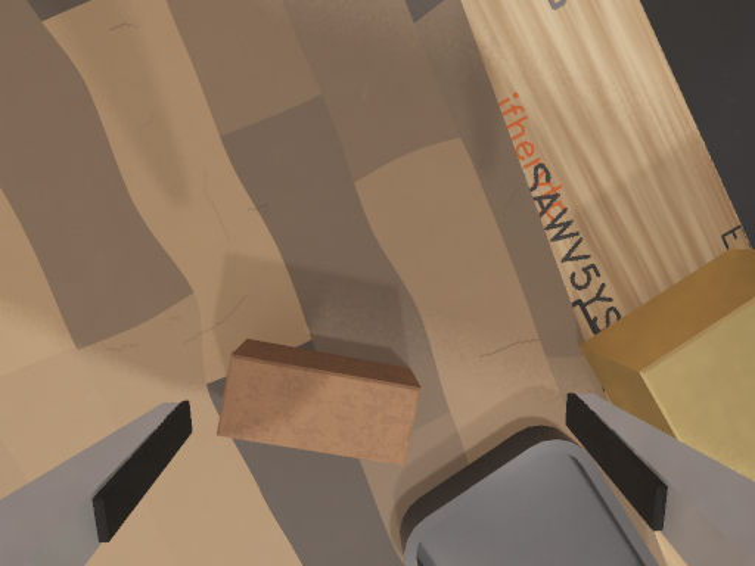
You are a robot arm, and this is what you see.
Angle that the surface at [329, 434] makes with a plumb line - 90°
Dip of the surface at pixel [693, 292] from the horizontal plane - 90°
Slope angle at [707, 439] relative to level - 0°
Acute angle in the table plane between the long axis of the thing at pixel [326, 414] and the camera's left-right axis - 11°
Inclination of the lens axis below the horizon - 84°
